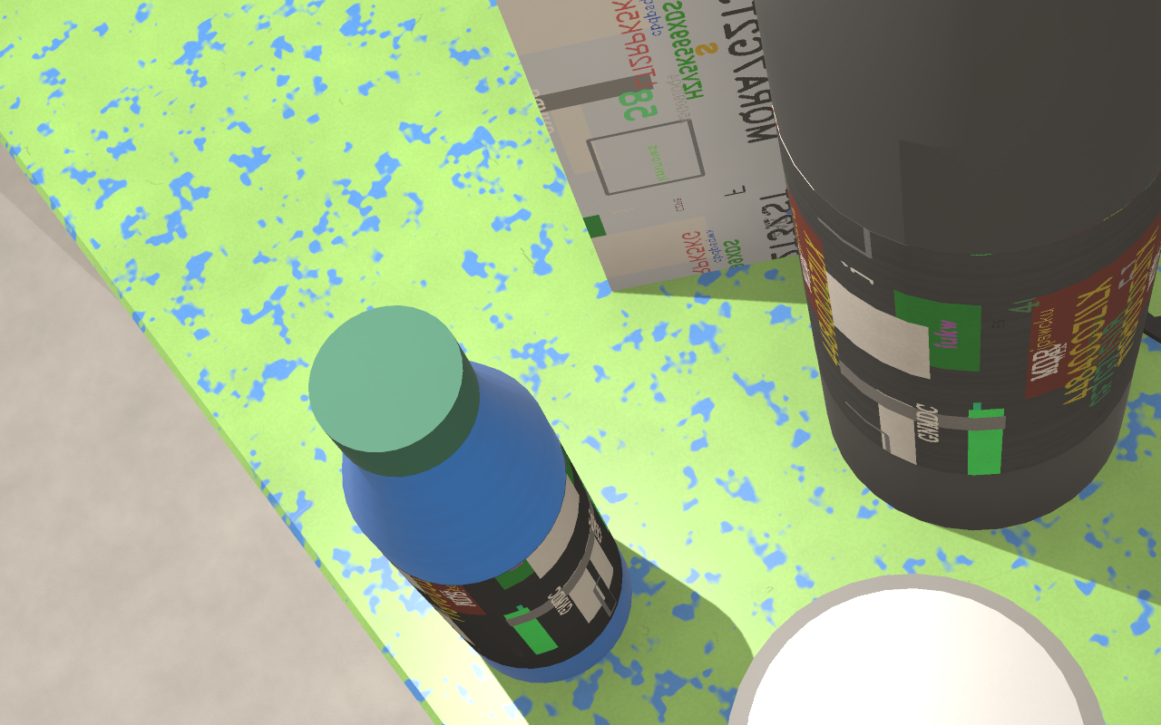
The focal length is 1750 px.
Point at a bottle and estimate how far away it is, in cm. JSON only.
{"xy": [470, 495], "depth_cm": 34.4}
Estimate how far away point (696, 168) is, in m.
0.43
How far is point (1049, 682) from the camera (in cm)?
30.1
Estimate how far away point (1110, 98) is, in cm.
27.0
